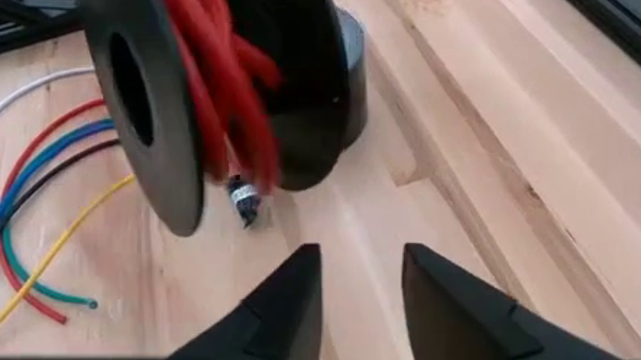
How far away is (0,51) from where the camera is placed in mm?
503

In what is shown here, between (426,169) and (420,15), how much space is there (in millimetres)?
187

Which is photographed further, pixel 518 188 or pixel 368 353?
pixel 518 188

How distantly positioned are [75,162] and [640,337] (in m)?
0.42

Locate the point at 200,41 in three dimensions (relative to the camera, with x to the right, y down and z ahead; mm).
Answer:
(-23, -26, 88)

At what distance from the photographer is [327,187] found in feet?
1.15

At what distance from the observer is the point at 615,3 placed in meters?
0.40

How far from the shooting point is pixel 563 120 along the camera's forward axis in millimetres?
357

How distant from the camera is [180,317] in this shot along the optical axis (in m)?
0.30

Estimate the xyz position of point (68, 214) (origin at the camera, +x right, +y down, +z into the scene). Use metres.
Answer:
(-0.198, 0.027, 0.365)

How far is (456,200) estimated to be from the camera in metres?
0.33

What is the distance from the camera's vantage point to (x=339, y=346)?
279mm

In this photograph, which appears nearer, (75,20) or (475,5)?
(475,5)

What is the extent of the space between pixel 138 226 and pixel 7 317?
10.4 centimetres

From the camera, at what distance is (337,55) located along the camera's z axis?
100 mm

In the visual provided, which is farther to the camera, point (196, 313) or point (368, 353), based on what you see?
point (196, 313)

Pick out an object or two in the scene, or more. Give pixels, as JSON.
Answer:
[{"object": "red cord", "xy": [213, 67]}]

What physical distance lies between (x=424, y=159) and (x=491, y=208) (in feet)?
0.20
